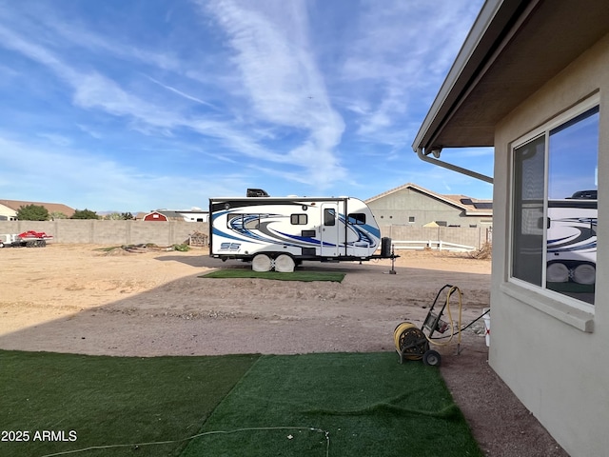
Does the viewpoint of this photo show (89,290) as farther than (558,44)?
Yes

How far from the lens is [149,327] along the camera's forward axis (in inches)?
261

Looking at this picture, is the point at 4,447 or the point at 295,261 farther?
the point at 295,261

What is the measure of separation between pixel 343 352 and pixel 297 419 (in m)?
1.97

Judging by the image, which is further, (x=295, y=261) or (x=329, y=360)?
(x=295, y=261)

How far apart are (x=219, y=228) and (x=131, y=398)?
33.5 feet

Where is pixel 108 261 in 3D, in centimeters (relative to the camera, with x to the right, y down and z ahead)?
(-916, 153, 1761)

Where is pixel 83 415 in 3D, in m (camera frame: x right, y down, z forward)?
(-1.87, 1.58, 3.19)

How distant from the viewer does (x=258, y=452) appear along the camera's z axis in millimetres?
2645

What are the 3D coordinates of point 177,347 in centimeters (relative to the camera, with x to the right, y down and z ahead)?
(-181, 170, 538)

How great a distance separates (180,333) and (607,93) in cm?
604

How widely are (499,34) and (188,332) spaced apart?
19.1 ft

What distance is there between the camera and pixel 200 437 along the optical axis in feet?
9.33

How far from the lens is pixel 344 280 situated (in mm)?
11977

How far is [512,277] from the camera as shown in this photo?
12.6 ft

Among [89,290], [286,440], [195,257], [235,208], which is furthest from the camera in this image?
[195,257]

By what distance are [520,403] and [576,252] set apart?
1.50 meters

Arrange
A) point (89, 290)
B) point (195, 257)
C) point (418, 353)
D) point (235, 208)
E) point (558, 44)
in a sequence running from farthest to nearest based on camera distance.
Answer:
point (195, 257), point (235, 208), point (89, 290), point (418, 353), point (558, 44)

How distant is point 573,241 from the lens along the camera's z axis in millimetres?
2859

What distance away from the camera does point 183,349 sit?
528 centimetres

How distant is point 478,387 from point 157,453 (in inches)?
118

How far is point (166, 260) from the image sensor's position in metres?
18.1

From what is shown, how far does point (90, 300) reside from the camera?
8984mm
